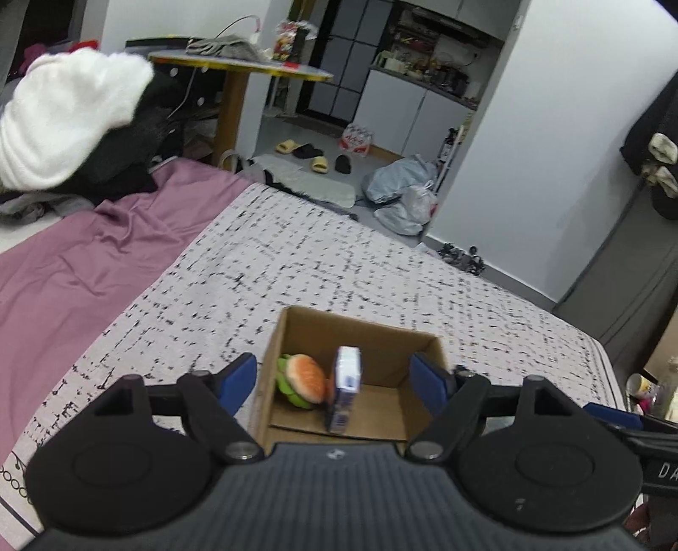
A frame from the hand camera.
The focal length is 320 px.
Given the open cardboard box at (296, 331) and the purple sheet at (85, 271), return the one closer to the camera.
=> The open cardboard box is closer to the camera.
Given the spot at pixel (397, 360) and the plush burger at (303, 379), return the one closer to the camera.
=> The plush burger at (303, 379) is closer to the camera.
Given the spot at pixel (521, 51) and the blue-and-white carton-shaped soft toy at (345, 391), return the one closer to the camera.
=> The blue-and-white carton-shaped soft toy at (345, 391) is closer to the camera.
